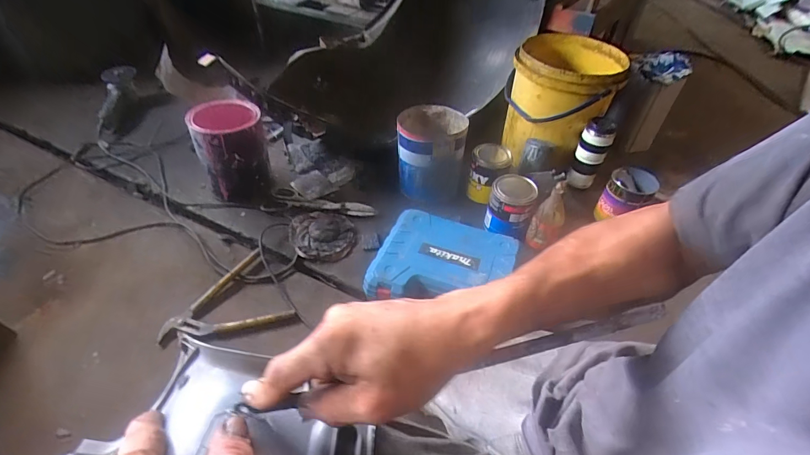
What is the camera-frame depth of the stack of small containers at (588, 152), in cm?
100.4
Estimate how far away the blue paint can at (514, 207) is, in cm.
90.7
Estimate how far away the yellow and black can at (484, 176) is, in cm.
100.4
